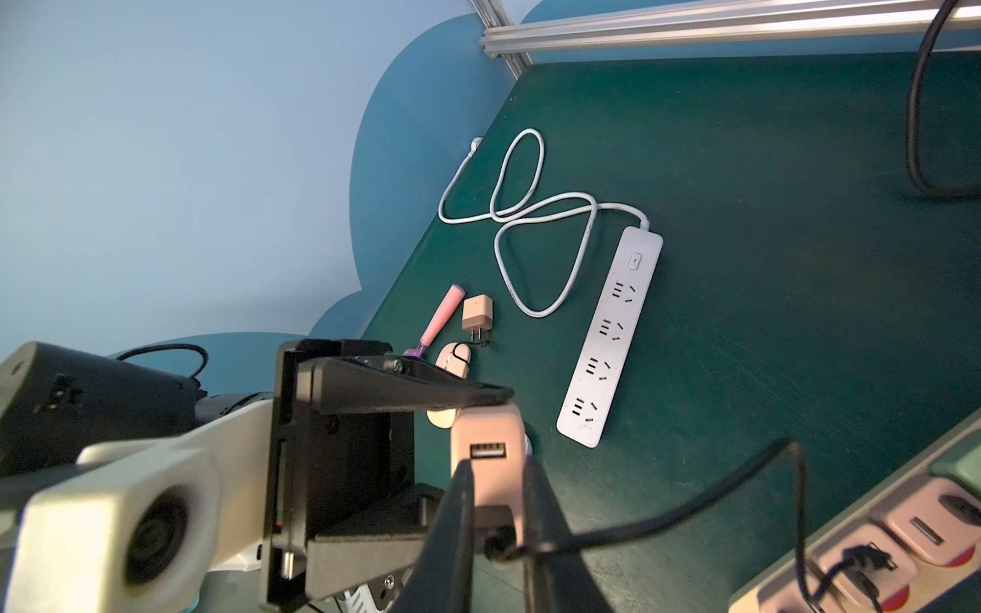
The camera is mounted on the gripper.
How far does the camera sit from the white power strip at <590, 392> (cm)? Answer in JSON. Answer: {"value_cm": 36.7}
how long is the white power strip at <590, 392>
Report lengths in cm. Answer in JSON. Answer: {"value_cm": 23.2}
